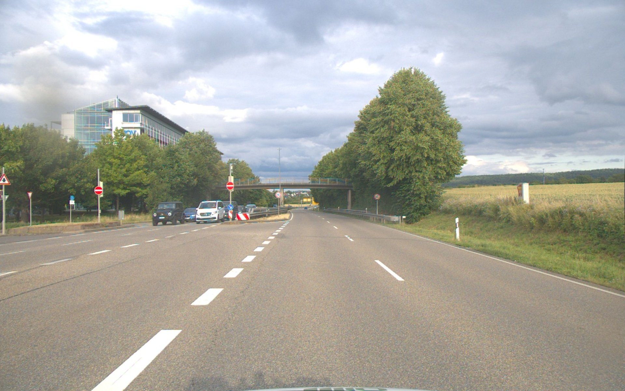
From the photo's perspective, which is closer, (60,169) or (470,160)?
(470,160)

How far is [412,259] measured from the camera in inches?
597

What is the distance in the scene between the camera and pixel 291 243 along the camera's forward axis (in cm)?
2085

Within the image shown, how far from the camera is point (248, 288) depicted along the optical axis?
32.2 feet

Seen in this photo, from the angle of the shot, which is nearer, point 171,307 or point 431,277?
point 171,307

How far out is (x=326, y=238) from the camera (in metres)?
23.7

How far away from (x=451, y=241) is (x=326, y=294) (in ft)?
47.6

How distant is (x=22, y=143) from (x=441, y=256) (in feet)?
145

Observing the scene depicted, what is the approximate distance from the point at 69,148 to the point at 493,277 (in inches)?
2134

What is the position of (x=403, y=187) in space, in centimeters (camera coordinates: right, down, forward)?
(759, -43, 4633)

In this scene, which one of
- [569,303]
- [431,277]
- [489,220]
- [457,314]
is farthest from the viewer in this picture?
[489,220]

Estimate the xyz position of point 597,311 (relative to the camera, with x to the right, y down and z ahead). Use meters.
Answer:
(4.16, 1.69, 7.82)

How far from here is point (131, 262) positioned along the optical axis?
1415cm

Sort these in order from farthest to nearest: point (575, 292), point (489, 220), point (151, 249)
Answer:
1. point (489, 220)
2. point (151, 249)
3. point (575, 292)

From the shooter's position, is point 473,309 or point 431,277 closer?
point 473,309

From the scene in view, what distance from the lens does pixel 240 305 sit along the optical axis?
8.04m

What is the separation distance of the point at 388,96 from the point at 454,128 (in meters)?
6.61

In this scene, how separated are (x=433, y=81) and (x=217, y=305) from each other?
46.3m

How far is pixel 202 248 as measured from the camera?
1846 centimetres

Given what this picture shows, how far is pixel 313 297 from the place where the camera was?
8822 millimetres

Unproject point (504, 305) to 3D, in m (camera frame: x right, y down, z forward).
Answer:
(2.91, 1.69, 8.21)

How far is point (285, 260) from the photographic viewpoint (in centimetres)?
1449

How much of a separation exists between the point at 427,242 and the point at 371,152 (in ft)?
81.3
